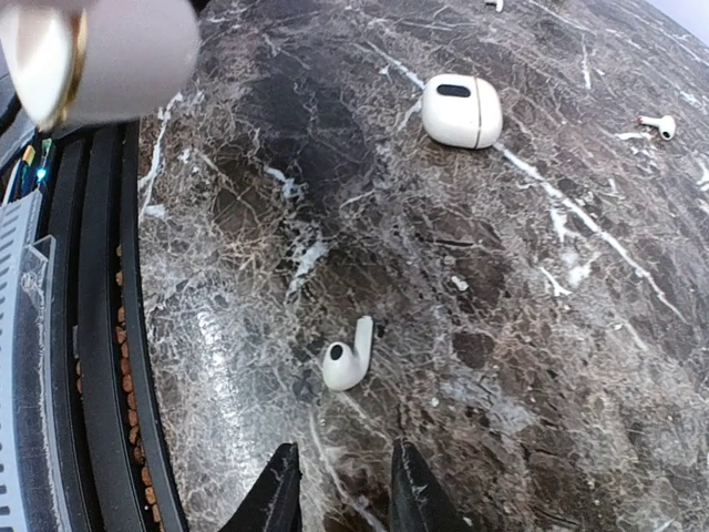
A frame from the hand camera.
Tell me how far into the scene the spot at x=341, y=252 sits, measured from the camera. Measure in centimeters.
17
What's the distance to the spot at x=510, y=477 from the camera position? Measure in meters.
0.12
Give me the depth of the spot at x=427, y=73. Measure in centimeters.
23
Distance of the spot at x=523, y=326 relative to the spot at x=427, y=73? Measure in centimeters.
18
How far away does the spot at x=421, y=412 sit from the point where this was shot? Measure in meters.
0.13
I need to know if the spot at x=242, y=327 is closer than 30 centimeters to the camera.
Yep.
